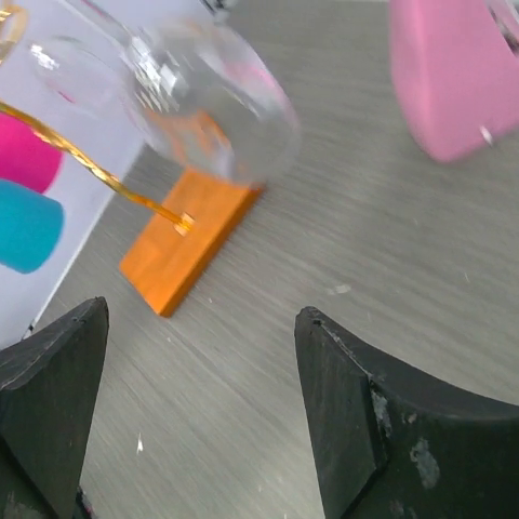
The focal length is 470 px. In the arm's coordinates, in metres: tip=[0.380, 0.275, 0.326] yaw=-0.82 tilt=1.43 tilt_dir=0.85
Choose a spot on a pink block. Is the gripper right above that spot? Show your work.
Pink block: pixel (474, 87)
Where the gripper would land: (433, 436)
Offset right in the picture ~ 0.105 m
Offset up in the picture ~ 0.243 m
Picture right, in the arm's axes = (cos(yaw), sin(yaw)) = (cos(-0.82), sin(-0.82)) = (0.682, -0.731)
Picture up, in the arm's axes = (-sin(yaw), cos(yaw)) = (0.731, 0.682)
Move = offset right * picture right + offset up * picture up = 0.105 * (0.682, -0.731) + 0.243 * (0.731, 0.682) = (0.249, 0.089) m
Goal = tip + move = (0.380, 0.275) + (0.249, 0.089) = (0.629, 0.364) m
Length of the move = sqrt(0.249**2 + 0.089**2) = 0.264 m
Lined up (within 0.02 m)? 0.264 >= 0.02, so no
